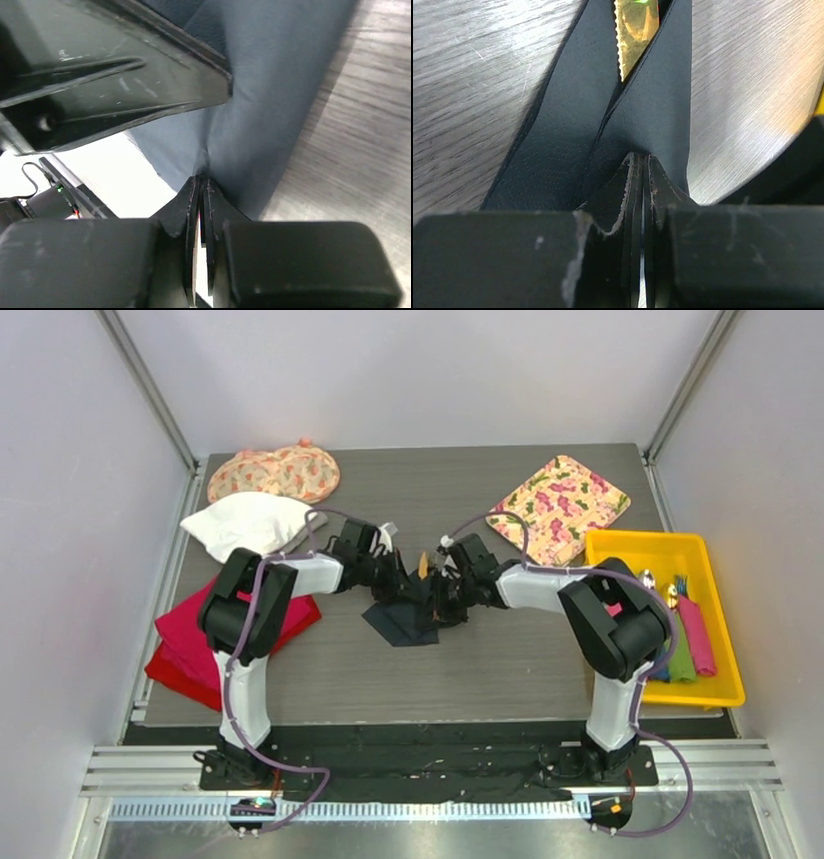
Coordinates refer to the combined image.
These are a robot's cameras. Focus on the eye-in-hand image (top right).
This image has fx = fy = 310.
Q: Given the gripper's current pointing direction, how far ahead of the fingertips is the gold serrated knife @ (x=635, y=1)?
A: 2.7 cm
